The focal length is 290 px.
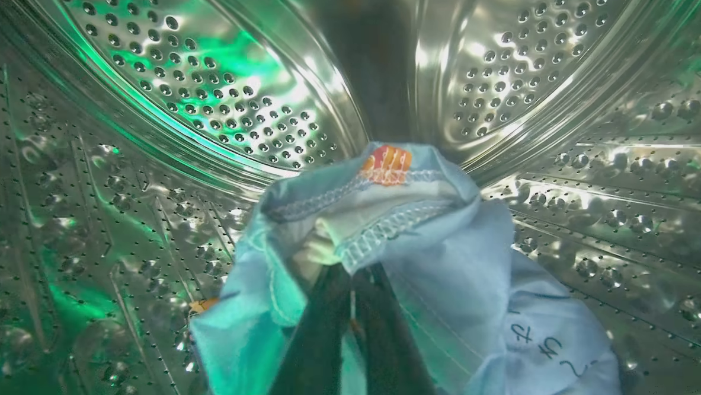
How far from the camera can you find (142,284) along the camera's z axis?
8.91 inches

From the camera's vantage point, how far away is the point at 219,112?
0.948 ft

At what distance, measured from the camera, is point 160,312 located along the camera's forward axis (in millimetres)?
225

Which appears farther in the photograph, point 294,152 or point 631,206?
point 294,152

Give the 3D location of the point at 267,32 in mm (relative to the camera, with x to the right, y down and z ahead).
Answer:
(-69, -137, 238)

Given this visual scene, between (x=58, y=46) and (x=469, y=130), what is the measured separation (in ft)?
1.200

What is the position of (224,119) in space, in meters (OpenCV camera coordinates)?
(-0.127, -0.078, 0.294)

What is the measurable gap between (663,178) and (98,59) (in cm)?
45.9

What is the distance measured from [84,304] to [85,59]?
202mm

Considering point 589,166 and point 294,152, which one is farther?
point 294,152

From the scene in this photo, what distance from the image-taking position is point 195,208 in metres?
0.292

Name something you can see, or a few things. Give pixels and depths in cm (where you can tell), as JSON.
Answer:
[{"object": "clothes", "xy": [443, 248]}, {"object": "steel drum", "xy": [218, 76], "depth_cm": 26.6}]

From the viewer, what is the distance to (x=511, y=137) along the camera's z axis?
27.6 cm

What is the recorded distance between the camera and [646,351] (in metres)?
0.166

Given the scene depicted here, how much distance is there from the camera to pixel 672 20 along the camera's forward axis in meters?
0.185

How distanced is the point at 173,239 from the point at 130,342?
87 mm

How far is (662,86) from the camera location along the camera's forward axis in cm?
19.6

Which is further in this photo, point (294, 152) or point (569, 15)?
point (294, 152)
